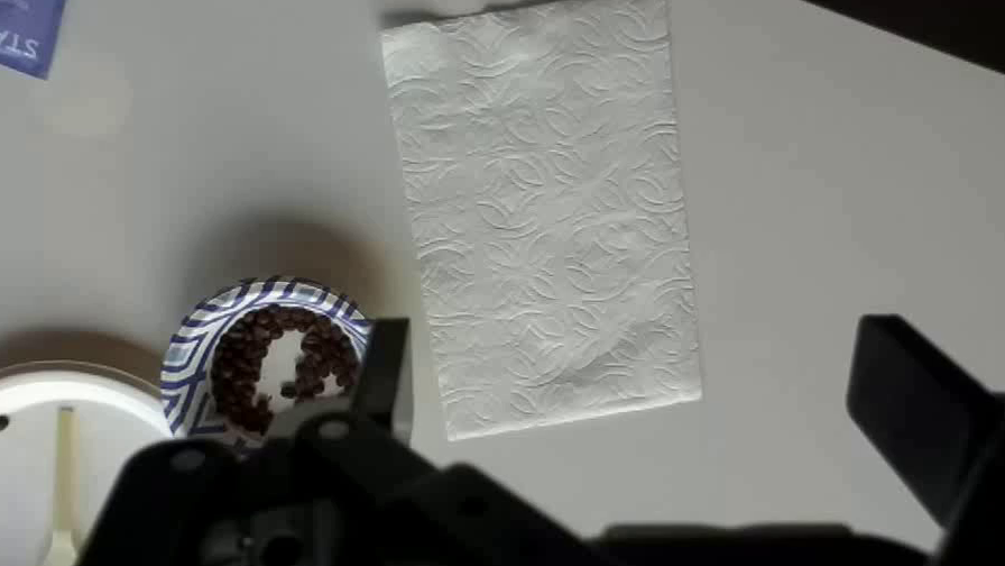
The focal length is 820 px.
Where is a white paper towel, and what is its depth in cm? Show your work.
Pixel: (547, 217)
Edges: (520, 6), (587, 419)
Apparent size = √((587 − 520)² + (419 − 6)²) = 418 px
Actual size ≈ 28.3 cm
Depth = focal length × actual size / apparent size = 820 × 28.3 / 418 = 55.5 cm
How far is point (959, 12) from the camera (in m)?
1.31
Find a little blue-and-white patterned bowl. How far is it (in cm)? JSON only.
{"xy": [193, 364], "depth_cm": 52.7}
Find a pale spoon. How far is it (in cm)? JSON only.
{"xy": [65, 475], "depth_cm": 56.3}
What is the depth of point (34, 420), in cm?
55.5
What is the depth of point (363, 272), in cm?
54.8
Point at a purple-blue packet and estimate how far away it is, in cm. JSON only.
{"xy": [9, 5], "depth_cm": 49.2}
